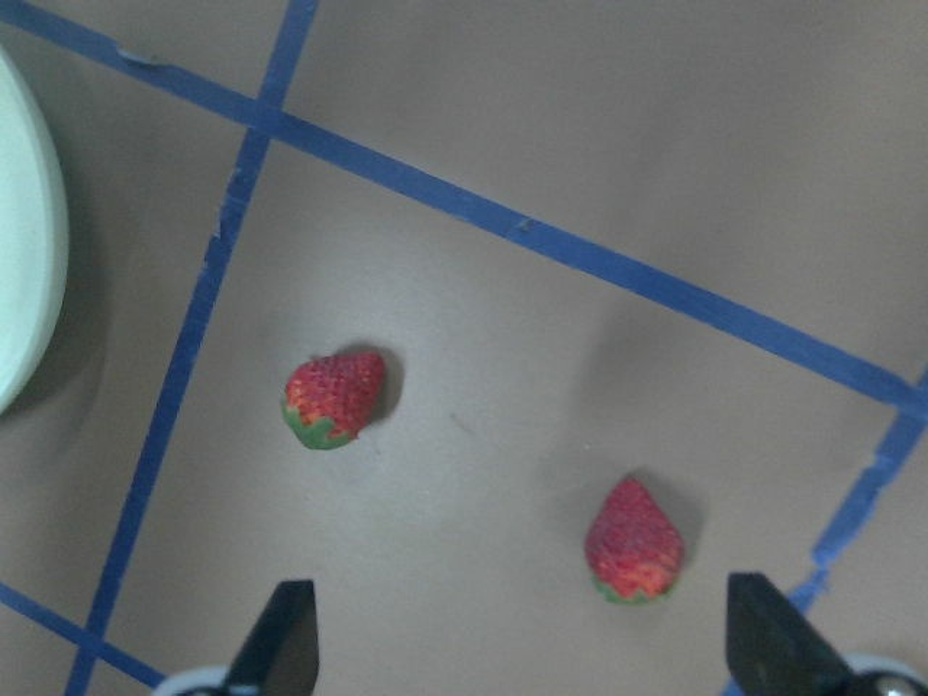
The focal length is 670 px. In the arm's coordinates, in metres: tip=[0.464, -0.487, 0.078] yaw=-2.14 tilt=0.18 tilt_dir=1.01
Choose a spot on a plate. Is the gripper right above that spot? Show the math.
Plate: pixel (34, 218)
Going straight down, the gripper lands at: (543, 489)
Gap right in the picture ≈ -0.183 m
Gap up in the picture ≈ 0.099 m
Picture right, in the arm's axes = (cos(yaw), sin(yaw)) = (cos(-2.14), sin(-2.14)) = (-0.539, -0.842)
Picture up, in the arm's axes = (-sin(yaw), cos(yaw)) = (0.842, -0.539)
Move = gap right × picture right + gap up × picture up = -0.183 × (-0.539, -0.842) + 0.099 × (0.842, -0.539) = (0.182, 0.101) m
New position = tip + move = (0.464, -0.487) + (0.182, 0.101) = (0.646, -0.386) m
Distance to move = √(0.182² + 0.101²) = 0.208 m
Lined up (within 0.02 m)? 0.208 ≥ 0.02, so no
